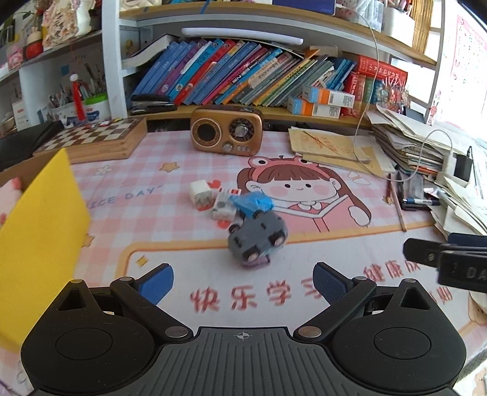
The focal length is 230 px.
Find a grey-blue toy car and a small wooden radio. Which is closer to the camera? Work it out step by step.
Grey-blue toy car: pixel (262, 233), depth ≈ 22.1 cm
Small wooden radio: pixel (227, 129), depth ≈ 39.8 cm
Compare the depths: 22.1 < 39.8
Closer: grey-blue toy car
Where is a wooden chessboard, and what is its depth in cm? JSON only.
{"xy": [114, 139], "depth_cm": 38.3}
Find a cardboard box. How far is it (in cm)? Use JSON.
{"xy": [315, 95], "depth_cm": 51.6}
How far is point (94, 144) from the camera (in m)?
0.381
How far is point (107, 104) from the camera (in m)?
0.530
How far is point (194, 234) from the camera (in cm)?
27.4
